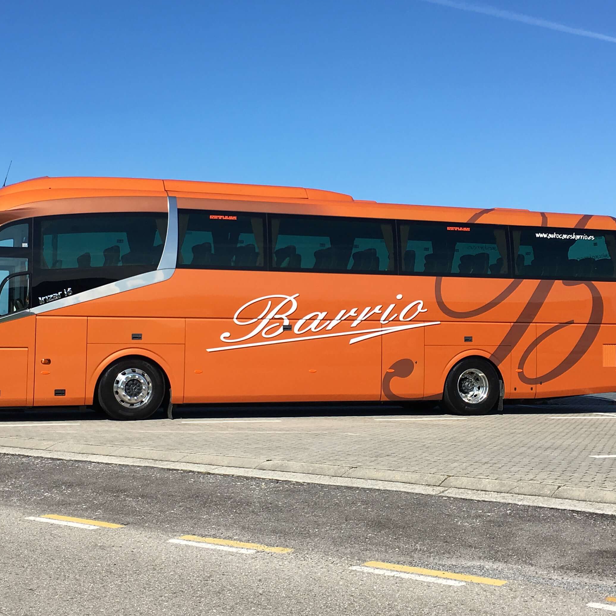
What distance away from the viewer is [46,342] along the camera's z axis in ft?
50.1

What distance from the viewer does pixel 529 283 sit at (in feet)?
59.6

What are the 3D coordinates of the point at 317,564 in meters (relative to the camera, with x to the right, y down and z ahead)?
(0.06, 1.70, 6.29)

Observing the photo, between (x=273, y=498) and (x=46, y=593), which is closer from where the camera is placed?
(x=46, y=593)

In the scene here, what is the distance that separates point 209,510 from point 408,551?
2104 mm

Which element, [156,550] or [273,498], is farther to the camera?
[273,498]

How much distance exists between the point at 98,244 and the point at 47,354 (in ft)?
6.53

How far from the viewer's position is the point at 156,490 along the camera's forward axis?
9.06 metres

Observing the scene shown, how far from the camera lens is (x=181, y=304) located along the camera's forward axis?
16.0 m

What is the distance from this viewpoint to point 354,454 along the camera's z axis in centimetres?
1133

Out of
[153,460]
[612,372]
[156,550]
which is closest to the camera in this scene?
[156,550]

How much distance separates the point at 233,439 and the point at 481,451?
3418mm

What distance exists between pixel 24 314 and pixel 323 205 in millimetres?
5609

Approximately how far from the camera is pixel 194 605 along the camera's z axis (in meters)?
5.34

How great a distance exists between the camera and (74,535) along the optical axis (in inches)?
280

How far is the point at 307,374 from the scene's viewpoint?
16.8m

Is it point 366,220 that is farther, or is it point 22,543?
point 366,220

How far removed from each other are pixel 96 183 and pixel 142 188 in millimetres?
783

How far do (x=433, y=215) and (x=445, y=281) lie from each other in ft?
4.17

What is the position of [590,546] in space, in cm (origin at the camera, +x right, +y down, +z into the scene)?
(202, 171, 684)

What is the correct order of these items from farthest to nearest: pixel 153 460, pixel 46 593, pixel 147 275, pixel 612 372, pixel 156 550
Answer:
pixel 612 372
pixel 147 275
pixel 153 460
pixel 156 550
pixel 46 593

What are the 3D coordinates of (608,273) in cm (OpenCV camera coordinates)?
(596, -69, 1879)

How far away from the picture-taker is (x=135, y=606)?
5.31 metres
